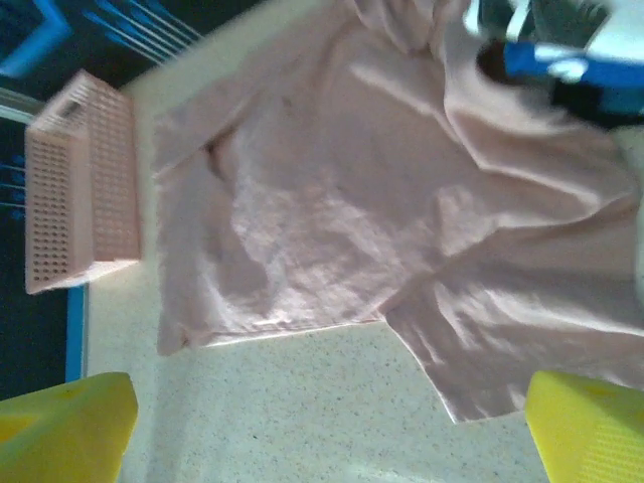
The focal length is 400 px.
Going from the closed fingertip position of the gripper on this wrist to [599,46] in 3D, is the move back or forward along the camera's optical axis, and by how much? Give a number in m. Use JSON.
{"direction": "forward", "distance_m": 0.110}

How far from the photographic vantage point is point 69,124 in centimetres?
76.9

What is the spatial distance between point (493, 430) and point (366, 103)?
342 millimetres

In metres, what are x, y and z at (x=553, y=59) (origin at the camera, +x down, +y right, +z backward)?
(-0.114, 0.141, -0.239)

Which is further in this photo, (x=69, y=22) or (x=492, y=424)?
(x=69, y=22)

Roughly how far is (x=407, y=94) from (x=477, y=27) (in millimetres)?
160

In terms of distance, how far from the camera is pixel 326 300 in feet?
1.431

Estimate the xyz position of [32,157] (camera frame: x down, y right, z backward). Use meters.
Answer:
(-0.173, -0.572, -0.766)

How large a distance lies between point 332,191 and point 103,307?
1.720 ft

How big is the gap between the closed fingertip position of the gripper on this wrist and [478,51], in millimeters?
283

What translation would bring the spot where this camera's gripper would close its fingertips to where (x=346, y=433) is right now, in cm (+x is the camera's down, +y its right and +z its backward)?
(16.2, 2.3, -31.7)

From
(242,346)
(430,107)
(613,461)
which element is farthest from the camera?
(242,346)

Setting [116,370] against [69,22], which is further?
[116,370]

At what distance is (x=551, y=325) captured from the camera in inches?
12.40

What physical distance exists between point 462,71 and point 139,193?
1.858 ft

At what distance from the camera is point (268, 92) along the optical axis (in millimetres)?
515

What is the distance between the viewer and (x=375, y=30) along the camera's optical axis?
427 mm

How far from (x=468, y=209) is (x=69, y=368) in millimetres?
831

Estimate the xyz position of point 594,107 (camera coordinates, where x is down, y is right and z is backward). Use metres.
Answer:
(-0.105, 0.205, -0.295)

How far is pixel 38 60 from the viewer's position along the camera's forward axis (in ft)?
2.135

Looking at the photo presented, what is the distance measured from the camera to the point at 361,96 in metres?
0.435

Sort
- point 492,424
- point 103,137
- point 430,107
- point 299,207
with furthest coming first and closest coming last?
point 103,137
point 299,207
point 430,107
point 492,424

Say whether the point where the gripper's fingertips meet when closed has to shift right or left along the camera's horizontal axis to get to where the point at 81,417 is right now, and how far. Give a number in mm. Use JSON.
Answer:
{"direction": "left", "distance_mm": 48}

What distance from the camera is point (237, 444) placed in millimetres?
496

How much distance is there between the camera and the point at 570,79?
24.9cm

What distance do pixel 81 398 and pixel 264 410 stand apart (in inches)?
17.14

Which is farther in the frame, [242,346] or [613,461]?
[242,346]
